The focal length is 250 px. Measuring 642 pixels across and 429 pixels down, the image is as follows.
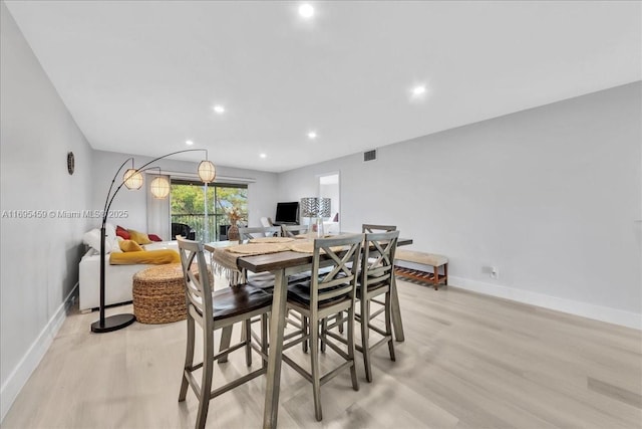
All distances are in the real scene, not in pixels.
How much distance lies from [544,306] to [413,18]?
3.41 m

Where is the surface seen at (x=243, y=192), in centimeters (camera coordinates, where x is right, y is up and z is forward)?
(-224, 64, 715)

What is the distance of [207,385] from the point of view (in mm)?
1267

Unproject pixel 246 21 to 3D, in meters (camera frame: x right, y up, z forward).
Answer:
(-0.48, 1.25, 1.61)

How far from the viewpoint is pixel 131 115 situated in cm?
313

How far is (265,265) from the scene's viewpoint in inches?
49.5

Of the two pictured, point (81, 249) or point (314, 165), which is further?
point (314, 165)

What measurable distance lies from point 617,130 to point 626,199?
2.33 ft

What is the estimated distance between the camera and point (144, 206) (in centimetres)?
548

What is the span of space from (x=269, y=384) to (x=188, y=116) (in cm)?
315

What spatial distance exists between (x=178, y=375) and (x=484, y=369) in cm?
224

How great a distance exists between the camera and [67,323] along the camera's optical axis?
255 centimetres

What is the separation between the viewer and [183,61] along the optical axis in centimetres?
204

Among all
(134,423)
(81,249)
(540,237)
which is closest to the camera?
(134,423)

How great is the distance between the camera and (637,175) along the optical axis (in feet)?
7.99

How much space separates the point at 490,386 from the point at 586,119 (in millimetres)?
2986

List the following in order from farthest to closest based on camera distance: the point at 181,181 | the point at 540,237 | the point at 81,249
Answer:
1. the point at 181,181
2. the point at 81,249
3. the point at 540,237

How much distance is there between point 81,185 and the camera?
3.74 metres

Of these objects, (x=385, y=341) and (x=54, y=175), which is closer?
(x=385, y=341)

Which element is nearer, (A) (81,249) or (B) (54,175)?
(B) (54,175)

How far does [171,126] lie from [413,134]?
3.64 metres

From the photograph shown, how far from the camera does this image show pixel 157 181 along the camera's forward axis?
4.02m

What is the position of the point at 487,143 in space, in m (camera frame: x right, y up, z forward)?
(2.29, 0.98, 3.42)
